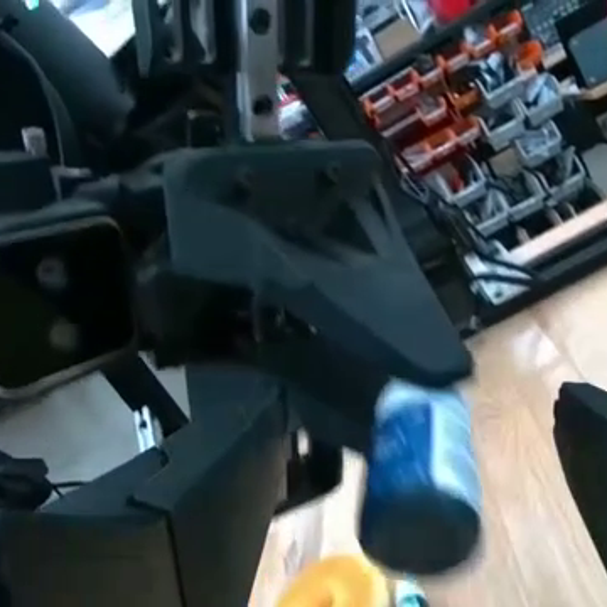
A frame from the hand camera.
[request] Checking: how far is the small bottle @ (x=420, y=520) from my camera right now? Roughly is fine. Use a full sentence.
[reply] Looking through the camera, the small bottle @ (x=420, y=520) is about 4 inches away.
